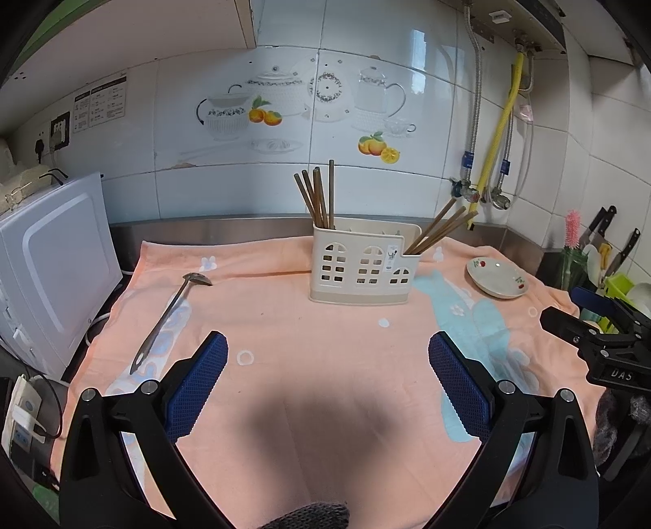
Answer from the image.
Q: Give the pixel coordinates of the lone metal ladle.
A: x=158, y=325
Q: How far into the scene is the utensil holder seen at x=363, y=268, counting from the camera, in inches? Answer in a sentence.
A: From the lens, the utensil holder seen at x=363, y=268 is about 16.6 inches away.
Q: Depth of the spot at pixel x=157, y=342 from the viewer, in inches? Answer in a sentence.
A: The scene depth at the spot at pixel x=157, y=342 is 11.9 inches.
